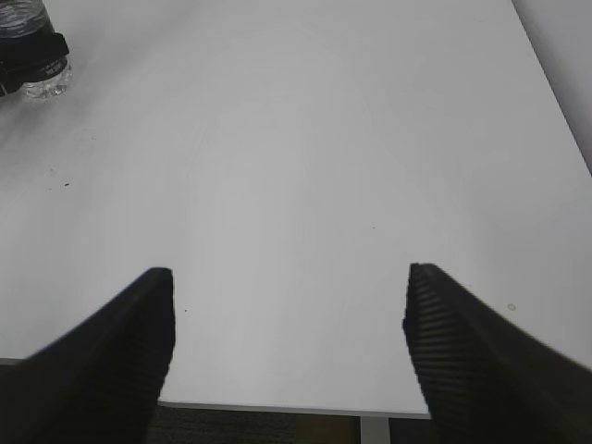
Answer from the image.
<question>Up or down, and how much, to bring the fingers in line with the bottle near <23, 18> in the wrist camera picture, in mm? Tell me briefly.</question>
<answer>56 mm up in the tool frame.</answer>
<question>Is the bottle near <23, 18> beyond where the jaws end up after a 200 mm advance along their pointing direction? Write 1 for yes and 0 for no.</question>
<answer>1</answer>
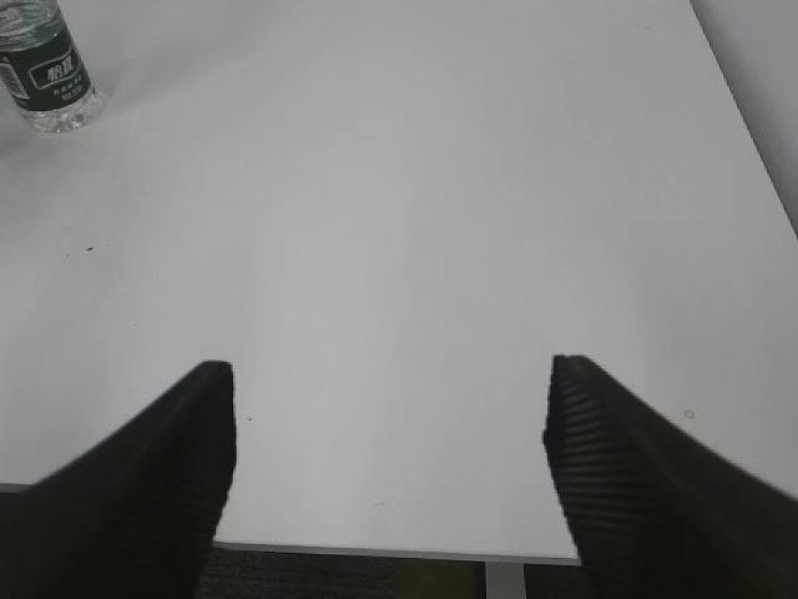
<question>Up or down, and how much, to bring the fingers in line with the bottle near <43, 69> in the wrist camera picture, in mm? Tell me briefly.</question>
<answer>26 mm up in the tool frame.</answer>
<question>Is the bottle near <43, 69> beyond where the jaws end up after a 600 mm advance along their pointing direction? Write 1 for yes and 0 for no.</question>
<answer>0</answer>
